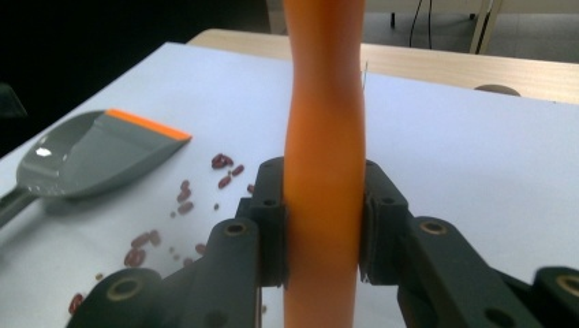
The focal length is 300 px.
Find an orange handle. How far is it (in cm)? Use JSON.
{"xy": [324, 155], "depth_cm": 7.7}
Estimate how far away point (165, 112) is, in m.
0.409
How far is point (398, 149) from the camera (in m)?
0.282
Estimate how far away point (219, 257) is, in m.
0.061
